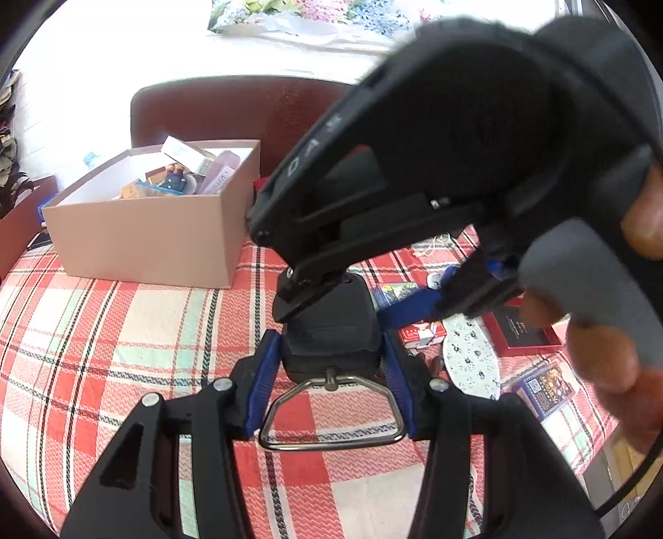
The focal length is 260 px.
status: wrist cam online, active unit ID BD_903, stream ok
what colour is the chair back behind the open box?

dark reddish brown

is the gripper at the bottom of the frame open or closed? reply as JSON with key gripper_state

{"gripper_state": "open"}

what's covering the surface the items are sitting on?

a plaid tablecloth

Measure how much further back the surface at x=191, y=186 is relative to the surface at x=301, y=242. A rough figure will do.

16 cm

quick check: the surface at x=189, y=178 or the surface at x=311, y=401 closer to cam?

the surface at x=311, y=401

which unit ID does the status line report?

The status line reports unit ID BD_903.

